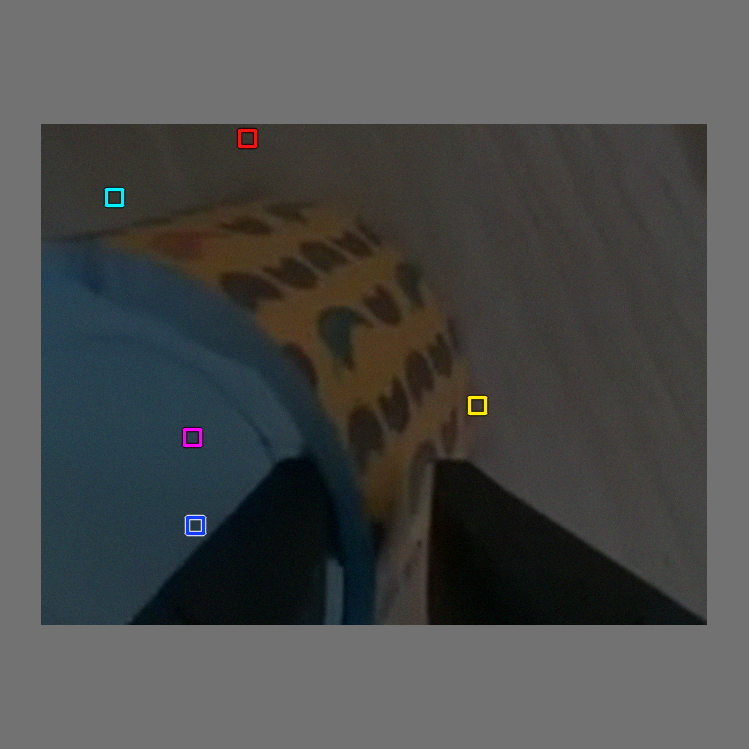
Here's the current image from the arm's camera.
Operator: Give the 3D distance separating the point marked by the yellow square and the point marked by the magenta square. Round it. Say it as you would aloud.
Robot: five centimetres
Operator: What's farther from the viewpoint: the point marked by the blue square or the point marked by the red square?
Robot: the point marked by the red square
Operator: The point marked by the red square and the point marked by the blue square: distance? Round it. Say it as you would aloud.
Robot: six centimetres
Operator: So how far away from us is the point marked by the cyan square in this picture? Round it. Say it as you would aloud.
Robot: sixteen centimetres
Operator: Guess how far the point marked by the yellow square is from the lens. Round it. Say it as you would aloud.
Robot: fifteen centimetres
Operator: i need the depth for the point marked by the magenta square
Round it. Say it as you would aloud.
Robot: twelve centimetres
